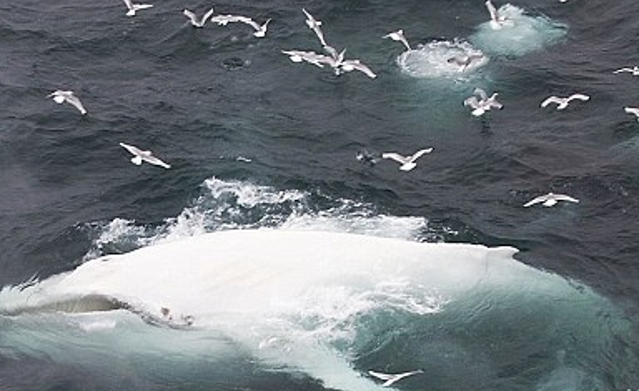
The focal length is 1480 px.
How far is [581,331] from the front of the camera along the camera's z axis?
74368 millimetres

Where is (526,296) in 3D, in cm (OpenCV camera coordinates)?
(1075, 527, 7628)

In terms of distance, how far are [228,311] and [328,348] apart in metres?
5.45

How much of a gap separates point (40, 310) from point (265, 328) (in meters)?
11.8

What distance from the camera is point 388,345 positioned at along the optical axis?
73.8 meters

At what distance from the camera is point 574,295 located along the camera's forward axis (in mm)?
76972

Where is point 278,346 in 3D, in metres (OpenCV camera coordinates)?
(-2.04, 7.56, 73.59)

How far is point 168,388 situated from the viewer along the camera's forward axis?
72416mm

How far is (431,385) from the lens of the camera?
236ft

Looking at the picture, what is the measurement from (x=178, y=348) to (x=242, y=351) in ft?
10.4

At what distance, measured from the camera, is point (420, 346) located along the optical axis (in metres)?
73.7

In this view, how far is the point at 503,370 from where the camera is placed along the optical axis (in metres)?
72.5

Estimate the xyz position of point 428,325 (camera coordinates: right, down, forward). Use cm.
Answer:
(551, 657, 7444)

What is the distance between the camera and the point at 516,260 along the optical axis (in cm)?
7865

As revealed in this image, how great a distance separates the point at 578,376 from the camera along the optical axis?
71.8m

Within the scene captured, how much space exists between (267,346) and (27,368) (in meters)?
12.2

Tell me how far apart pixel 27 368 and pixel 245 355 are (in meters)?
11.1

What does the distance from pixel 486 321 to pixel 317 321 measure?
28.4ft
